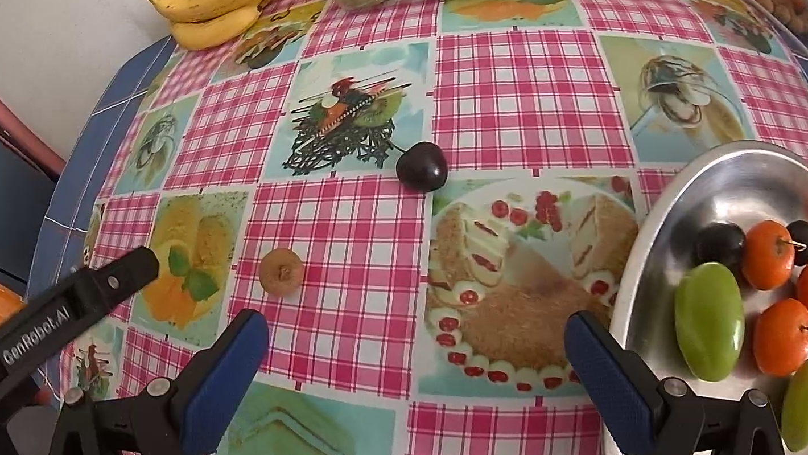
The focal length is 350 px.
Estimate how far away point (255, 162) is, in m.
0.236
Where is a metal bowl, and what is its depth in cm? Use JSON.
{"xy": [701, 186], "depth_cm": 12.9}
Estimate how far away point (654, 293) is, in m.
0.132
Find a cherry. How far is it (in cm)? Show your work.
Pixel: (422, 167)
Edges: (402, 184), (443, 154)
Size in the image = √((443 − 402)² + (184 − 154)²) = 51 px
True size ≈ 2.7 cm
Distance = focal length × true size / size in the image = 350 × 2.7 / 51 = 18.5 cm
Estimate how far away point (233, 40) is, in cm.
34.6
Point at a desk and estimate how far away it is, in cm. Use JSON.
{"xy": [530, 106], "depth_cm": 20.0}
